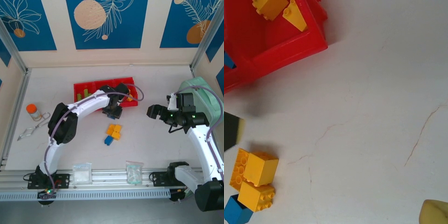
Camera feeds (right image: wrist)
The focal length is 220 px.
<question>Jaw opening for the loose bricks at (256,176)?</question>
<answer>I'd put it at 4.4 centimeters.</answer>
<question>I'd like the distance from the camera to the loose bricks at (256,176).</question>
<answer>Looks like 30.4 centimeters.</answer>
